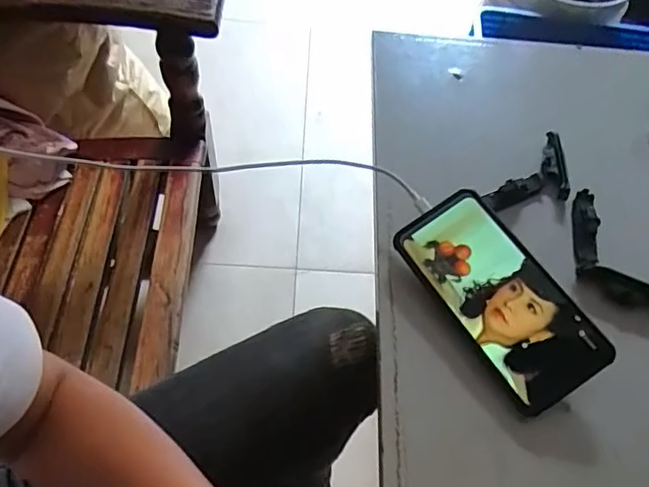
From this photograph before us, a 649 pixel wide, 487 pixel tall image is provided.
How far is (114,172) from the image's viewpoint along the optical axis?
0.838 m

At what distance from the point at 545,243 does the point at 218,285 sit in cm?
78.0

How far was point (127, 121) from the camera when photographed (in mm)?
1105

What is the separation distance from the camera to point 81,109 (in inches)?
41.01

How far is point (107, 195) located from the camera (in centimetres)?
83.6

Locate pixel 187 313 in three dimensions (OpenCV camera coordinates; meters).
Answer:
(-0.287, 0.146, 1.151)

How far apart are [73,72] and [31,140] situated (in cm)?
13.2

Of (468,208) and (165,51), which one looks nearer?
(468,208)

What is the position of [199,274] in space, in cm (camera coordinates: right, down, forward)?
(-25.6, 6.3, 113.1)

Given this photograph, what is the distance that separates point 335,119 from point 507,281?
1.241 meters

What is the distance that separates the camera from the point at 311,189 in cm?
121.5

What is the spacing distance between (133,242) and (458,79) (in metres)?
0.491

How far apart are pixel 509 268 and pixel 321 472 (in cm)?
36.4

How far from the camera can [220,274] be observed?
44.65 inches

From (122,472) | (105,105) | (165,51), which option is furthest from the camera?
(105,105)

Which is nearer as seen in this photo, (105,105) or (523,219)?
(523,219)

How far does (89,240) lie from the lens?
0.775 meters

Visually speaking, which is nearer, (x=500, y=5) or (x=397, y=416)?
(x=397, y=416)

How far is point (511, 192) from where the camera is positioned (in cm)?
51.1

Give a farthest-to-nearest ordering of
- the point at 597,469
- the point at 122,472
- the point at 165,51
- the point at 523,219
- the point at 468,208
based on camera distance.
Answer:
the point at 165,51
the point at 523,219
the point at 468,208
the point at 597,469
the point at 122,472

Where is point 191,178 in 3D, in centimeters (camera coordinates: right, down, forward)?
(-20.1, -9.9, 83.2)

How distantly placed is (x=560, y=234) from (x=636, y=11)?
147.6 centimetres

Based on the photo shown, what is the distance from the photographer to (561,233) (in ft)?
1.632
